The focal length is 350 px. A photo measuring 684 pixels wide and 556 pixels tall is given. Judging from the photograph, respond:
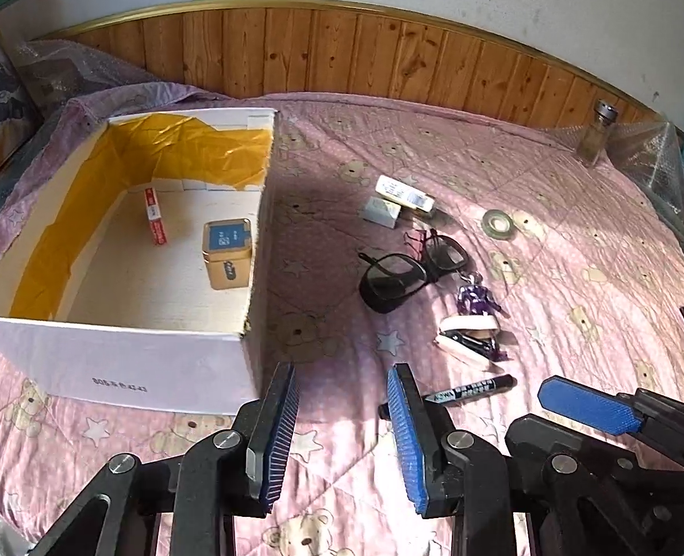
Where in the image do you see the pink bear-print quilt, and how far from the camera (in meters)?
(601, 260), 0.466 meters

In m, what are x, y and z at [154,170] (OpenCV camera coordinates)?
(-0.249, -0.144, 0.408)

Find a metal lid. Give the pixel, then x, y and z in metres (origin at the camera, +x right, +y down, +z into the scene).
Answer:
(606,112), at (0.654, -0.411, 0.622)

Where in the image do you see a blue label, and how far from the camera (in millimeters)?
[229, 236], 325 millimeters

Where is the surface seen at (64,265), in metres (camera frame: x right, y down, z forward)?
(-0.291, -0.013, 0.286)

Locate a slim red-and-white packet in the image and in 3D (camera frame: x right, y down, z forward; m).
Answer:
(156, 217), at (-0.205, -0.068, 0.348)

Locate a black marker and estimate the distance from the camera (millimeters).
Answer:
(475, 389), 286 millimeters

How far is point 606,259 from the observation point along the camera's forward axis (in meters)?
0.468

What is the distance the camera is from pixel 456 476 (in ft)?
0.229

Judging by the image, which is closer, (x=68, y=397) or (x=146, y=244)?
(x=68, y=397)

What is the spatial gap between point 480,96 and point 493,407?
2.323ft

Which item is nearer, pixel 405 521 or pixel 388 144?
pixel 405 521

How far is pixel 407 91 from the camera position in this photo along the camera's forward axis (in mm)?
701

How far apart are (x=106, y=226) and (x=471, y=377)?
456 mm

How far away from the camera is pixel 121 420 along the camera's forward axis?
23.9 centimetres

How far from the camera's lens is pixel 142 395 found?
230mm

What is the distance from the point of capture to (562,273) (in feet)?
1.393

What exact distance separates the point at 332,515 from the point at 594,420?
188mm

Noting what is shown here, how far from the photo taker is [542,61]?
617 millimetres

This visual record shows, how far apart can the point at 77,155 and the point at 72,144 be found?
1.123 feet

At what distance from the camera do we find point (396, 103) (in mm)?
713

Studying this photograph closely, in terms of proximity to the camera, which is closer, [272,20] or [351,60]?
[272,20]
